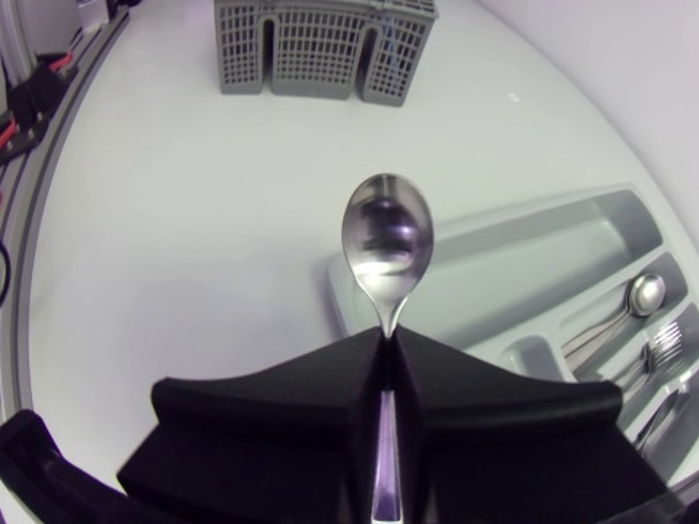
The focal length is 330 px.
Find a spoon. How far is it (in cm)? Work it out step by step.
Pixel: (387, 240)
Edges: (388, 174), (388, 337)
Size in the image = 337 - 174 = 163 px
True size: about 4.8 cm
Depth = focal length * true size / size in the image = 330 * 4.8 / 163 = 9.7 cm
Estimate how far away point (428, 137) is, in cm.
33.8
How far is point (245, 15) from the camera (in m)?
0.23
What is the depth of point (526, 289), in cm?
26.8
